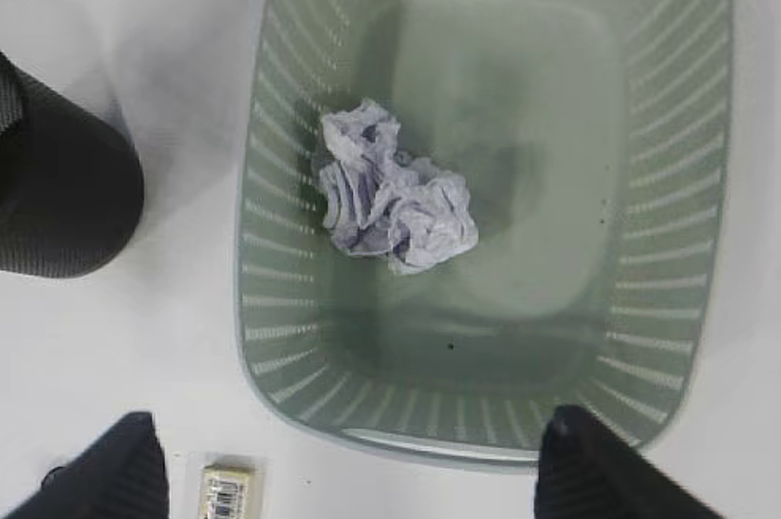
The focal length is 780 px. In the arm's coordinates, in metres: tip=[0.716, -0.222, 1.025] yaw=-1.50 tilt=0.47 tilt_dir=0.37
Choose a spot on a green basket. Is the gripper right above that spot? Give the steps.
Green basket: at (548, 54)
Spot straight below the gripper: (410, 337)
Offset right in the image ~ 0.061 m
Offset up in the image ~ 0.124 m
Image right, in the arm's axes = (cos(yaw), sin(yaw)) = (cos(-1.50), sin(-1.50)) = (0.071, -0.997)
Image up, in the arm's axes = (-sin(yaw), cos(yaw)) = (0.997, 0.071)
Move = offset right * image right + offset up * image up = 0.061 * (0.071, -0.997) + 0.124 * (0.997, 0.071) = (0.128, -0.052) m
Target = tip + move = (0.716, -0.222) + (0.128, -0.052) = (0.844, -0.274) m
Length of the move = sqrt(0.128**2 + (-0.052)**2) = 0.138 m
Lined up (within 0.02 m)? 0.138 >= 0.02, so no
